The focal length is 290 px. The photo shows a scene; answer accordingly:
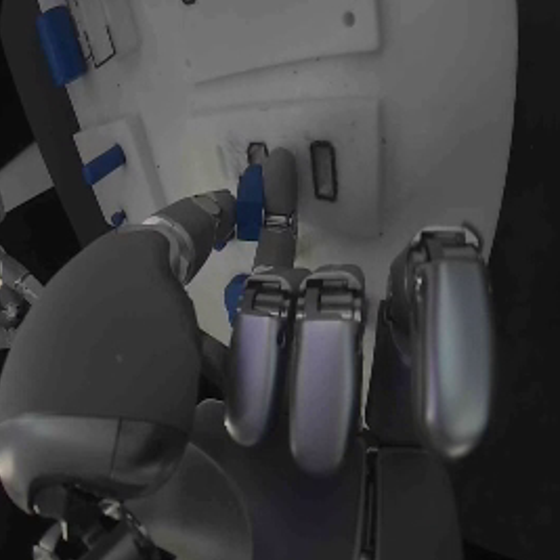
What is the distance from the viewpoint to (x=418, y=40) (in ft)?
0.272

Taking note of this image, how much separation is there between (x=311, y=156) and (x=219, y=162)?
0.205ft

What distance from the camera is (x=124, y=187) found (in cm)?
23.5

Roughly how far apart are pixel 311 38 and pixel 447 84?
0.174ft

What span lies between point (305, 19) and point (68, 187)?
0.505 metres

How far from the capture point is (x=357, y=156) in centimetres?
11.2

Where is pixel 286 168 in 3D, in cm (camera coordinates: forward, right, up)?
(12.3, 0.3, 4.0)

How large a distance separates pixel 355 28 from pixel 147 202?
20.2 centimetres

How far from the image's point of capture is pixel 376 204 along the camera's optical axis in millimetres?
119

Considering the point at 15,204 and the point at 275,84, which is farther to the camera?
the point at 15,204

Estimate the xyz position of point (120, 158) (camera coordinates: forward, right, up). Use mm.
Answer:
(204, -133, 82)

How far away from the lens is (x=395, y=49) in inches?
3.50

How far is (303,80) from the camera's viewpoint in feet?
0.374

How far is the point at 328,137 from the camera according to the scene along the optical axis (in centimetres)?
11.4

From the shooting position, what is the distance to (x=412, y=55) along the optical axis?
0.087m

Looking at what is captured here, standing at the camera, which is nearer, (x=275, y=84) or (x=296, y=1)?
(x=296, y=1)

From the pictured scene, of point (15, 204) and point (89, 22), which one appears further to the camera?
point (15, 204)
